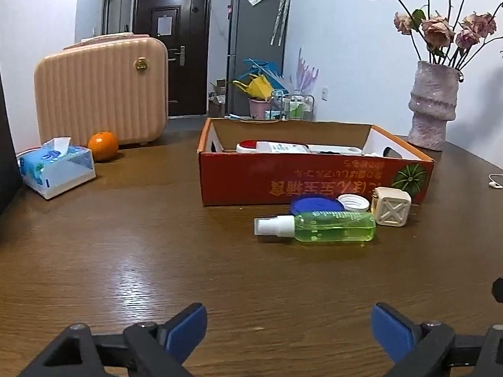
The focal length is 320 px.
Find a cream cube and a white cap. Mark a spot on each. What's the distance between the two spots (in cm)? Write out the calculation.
Cream cube: at (391, 205), depth ≈ 37.0 cm
White cap: at (352, 201), depth ≈ 40.0 cm
Difference in the image plane ≈ 4.4 cm
Depth difference = 40.0 − 37.0 = 3.0 cm
Total distance = √(difference in the image plane² + depth difference²) = √(4.4² + 3.0²) = 5.3 cm
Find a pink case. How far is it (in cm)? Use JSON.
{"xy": [103, 93], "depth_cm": 51.4}
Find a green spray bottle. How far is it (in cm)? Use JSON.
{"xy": [324, 227], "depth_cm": 32.7}
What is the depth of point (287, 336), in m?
0.23
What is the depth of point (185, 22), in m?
3.69
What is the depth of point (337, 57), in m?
1.76
